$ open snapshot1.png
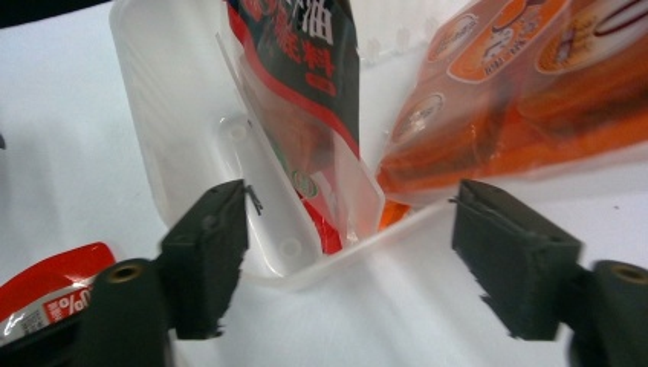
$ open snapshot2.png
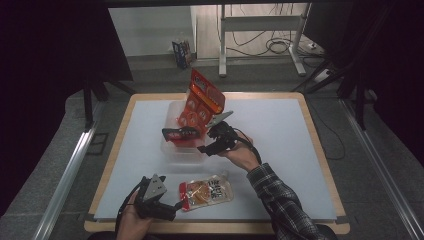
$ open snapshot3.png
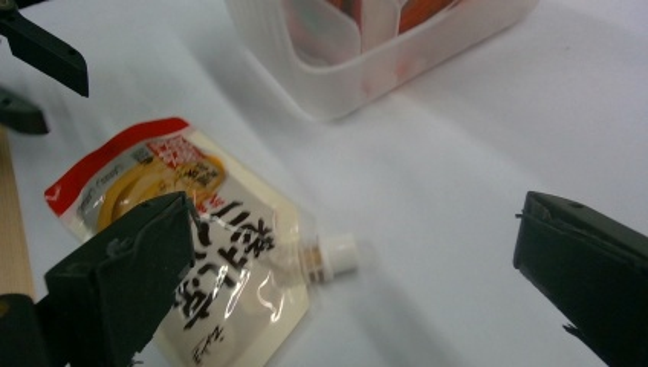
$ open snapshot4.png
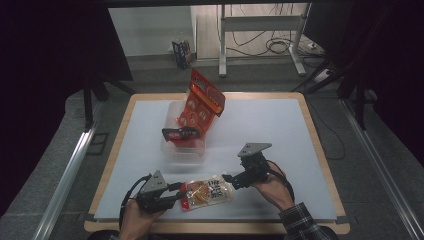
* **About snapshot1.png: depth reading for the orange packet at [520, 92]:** 12.1 centimeters
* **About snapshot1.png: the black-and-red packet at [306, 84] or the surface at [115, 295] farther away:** The black-and-red packet at [306, 84]
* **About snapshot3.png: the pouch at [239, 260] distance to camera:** 16.0 centimeters
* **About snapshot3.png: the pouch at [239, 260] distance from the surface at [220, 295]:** 1.8 centimeters
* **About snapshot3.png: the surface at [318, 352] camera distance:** 14.9 centimeters
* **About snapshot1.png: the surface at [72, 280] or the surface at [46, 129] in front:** The surface at [72, 280]
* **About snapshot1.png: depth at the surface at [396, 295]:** 16.7 centimeters
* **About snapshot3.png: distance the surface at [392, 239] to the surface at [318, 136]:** 8.2 centimeters
